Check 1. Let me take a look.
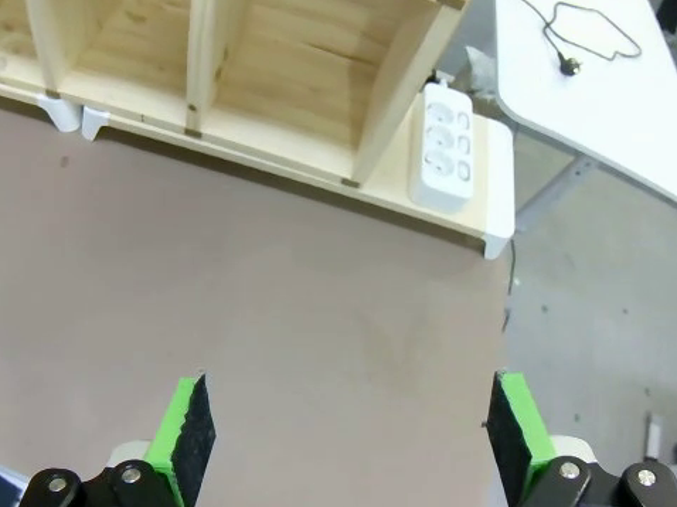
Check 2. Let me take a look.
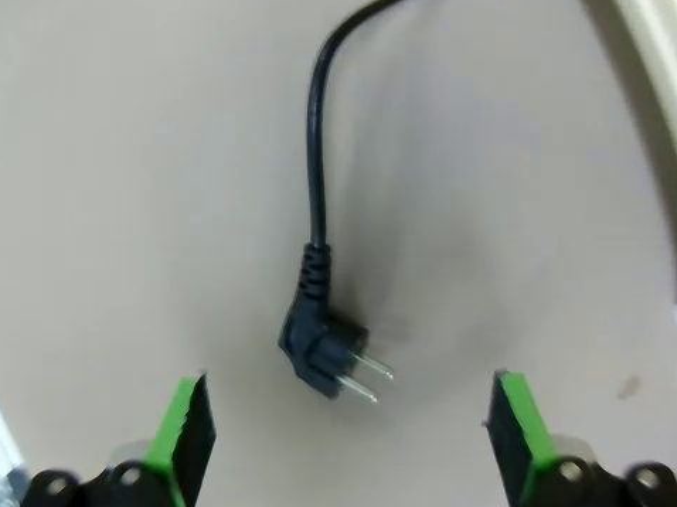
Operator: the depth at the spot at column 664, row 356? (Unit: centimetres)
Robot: approx. 24.3 cm
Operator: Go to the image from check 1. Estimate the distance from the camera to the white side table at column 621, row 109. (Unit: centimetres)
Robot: approx. 95.6 cm
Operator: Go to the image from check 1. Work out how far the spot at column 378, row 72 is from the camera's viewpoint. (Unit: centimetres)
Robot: approx. 63.1 cm
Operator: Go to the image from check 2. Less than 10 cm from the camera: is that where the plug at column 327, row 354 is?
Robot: no
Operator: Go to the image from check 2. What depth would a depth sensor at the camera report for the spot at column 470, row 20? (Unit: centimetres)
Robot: approx. 23.2 cm
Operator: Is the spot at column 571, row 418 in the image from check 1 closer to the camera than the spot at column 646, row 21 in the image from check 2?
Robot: no
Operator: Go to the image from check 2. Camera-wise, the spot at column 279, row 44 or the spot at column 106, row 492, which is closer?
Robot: the spot at column 106, row 492
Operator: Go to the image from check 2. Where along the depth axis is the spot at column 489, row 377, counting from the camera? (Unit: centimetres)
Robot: approx. 24.8 cm
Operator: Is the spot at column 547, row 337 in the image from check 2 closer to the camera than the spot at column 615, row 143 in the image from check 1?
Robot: yes
